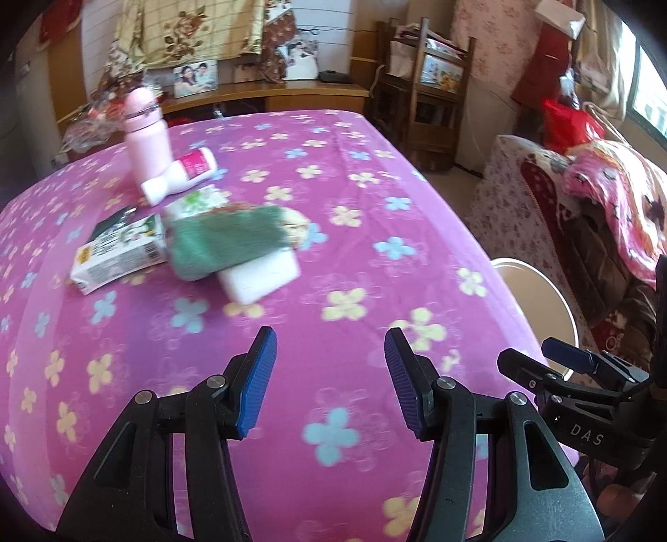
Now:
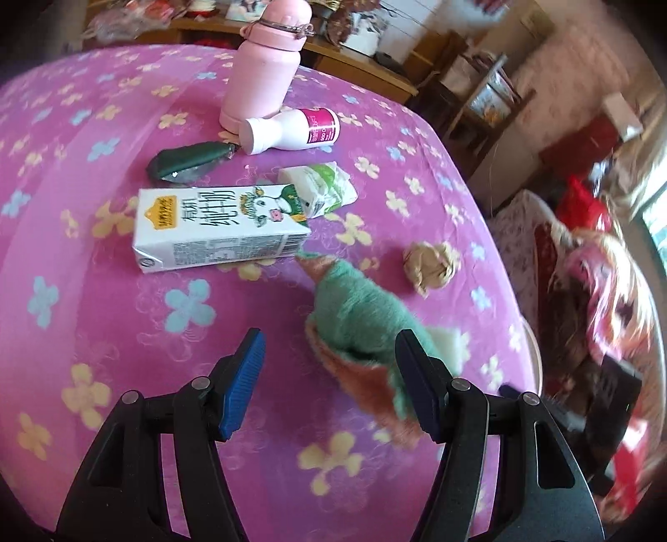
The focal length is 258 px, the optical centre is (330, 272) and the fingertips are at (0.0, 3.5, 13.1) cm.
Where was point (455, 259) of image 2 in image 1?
[350, 218]
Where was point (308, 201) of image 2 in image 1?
[170, 220]
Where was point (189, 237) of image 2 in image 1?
[93, 264]
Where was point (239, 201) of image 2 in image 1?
[120, 235]
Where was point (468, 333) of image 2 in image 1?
[363, 288]
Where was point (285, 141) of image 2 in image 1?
[172, 186]
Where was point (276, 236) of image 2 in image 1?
[135, 249]
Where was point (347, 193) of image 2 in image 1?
[212, 203]
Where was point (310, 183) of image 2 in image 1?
[177, 208]
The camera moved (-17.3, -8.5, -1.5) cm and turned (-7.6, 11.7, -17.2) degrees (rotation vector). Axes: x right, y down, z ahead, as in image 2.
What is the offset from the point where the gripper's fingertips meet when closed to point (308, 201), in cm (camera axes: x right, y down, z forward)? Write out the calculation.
In image 1: (170, 220)
Lens distortion: too large to triangulate
Depth ≈ 21.3 cm
Right of the camera ≈ -1.8 cm
Down from the camera ≈ -6.1 cm
Offset = (right, down, depth) - fingertips = (-1.8, -6.1, 21.3) - (0.0, 3.5, 13.1) = (-1.8, -9.6, 8.2) cm
Between the fingers? no
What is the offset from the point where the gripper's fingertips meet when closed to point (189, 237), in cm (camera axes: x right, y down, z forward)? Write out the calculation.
In image 1: (93, 264)
Lens distortion: too large to triangulate
Depth ≈ 13.5 cm
Right of the camera ≈ -8.4 cm
Down from the camera ≈ -2.1 cm
Offset = (right, down, depth) - fingertips = (-8.4, -2.1, 13.5) - (0.0, 3.5, 13.1) = (-8.4, -5.6, 0.4) cm
Between the fingers? no
